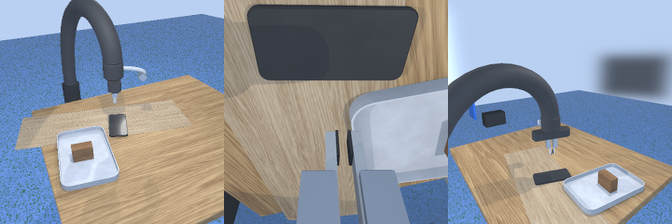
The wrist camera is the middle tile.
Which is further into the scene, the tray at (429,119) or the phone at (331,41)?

the tray

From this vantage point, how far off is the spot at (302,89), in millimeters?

230 millimeters

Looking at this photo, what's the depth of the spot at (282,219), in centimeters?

201.8 centimeters

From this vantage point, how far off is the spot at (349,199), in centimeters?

40.5 centimeters

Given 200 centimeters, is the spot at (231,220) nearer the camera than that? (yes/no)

yes

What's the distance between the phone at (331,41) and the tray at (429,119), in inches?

6.4 inches

